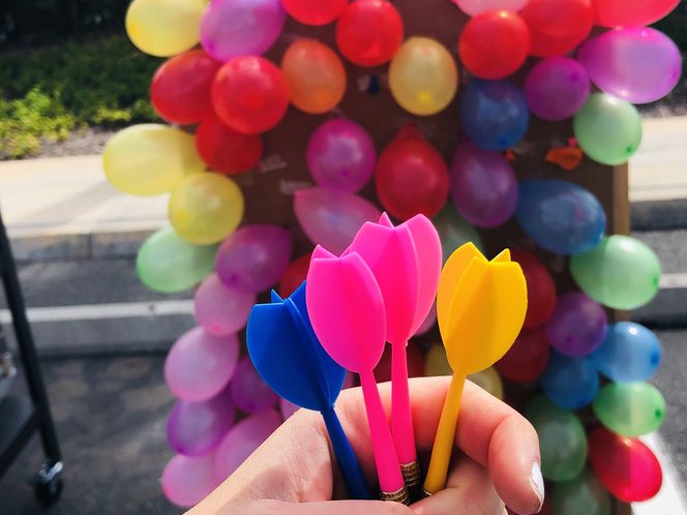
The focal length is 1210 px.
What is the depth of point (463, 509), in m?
1.160
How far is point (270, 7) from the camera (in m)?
1.557
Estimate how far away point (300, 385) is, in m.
1.105
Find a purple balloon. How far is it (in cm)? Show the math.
Pixel: (632, 63)
Edges: (576, 54), (681, 70)
Apparent size = √((681 − 576)² + (70 − 54)²) = 106 px
Real size ≈ 13.6 cm
Depth = focal length × real size ÷ apparent size = 1210 × 13.6 ÷ 106 = 155.2 cm
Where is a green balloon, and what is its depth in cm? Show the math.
Pixel: (618, 272)
Edges: (569, 266), (660, 277)
Apparent size = √((660 − 569)² + (277 − 266)²) = 92 px
Real size ≈ 12.3 cm
Depth = focal length × real size ÷ apparent size = 1210 × 12.3 ÷ 92 = 161.8 cm
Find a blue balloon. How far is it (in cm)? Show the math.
Pixel: (560, 215)
Edges: (518, 194), (602, 236)
Apparent size = √((602 − 518)² + (236 − 194)²) = 94 px
Real size ≈ 12.2 cm
Depth = focal length × real size ÷ apparent size = 1210 × 12.2 ÷ 94 = 157.0 cm
